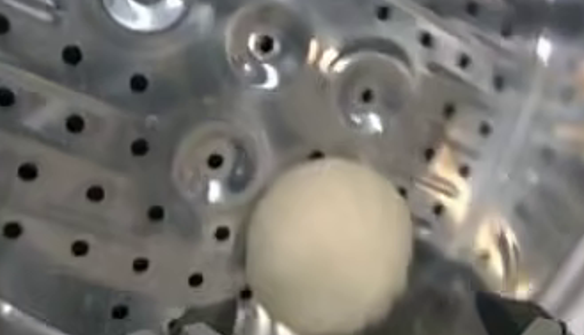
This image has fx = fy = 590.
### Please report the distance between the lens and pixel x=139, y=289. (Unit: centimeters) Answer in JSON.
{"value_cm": 24.5}

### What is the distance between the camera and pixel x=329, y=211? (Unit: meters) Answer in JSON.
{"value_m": 0.222}

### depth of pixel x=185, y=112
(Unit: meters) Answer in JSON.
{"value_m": 0.231}

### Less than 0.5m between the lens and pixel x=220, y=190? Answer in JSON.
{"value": true}

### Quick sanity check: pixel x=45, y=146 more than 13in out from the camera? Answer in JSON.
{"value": false}

